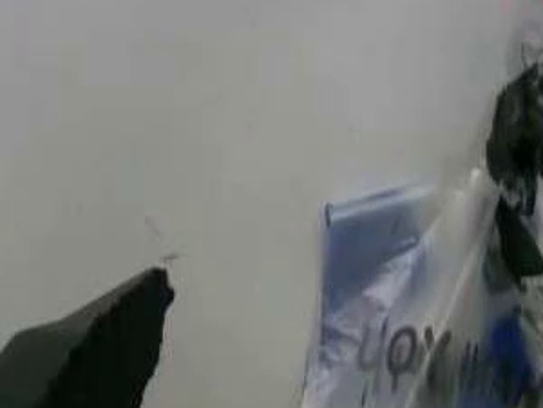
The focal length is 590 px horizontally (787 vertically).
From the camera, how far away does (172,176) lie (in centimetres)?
43.0

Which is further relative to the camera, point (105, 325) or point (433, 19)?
point (433, 19)

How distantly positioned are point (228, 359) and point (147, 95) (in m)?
0.154

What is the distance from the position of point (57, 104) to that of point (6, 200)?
0.192 ft

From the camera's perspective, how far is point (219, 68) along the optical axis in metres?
0.429

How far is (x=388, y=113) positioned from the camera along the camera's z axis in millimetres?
450

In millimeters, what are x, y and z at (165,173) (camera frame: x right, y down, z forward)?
(-73, -15, 429)

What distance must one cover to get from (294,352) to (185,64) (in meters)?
0.177

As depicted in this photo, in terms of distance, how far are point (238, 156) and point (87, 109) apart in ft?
0.335

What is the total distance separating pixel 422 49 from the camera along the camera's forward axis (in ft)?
1.475

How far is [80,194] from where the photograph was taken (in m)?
0.422

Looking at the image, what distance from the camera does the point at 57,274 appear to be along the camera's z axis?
0.424 metres

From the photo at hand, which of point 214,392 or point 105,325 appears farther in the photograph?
point 214,392

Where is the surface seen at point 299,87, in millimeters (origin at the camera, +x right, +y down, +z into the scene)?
(22, -62, 438)

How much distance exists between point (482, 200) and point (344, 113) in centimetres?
11.8

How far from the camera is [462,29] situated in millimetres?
453

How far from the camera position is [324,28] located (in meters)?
0.438

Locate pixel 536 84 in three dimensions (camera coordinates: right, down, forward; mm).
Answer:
(211, -71, 455)

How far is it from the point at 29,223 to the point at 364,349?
0.800 feet

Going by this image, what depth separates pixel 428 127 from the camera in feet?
1.494
